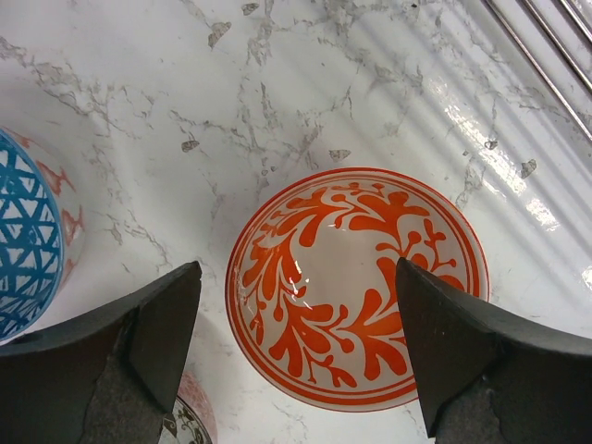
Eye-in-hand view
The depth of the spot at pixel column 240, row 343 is 17 cm.
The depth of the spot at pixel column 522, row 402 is 6 cm.
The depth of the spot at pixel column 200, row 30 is 19 cm.
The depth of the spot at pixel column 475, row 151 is 20 cm.
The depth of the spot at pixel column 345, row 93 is 20 cm.
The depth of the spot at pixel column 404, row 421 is 24 cm.
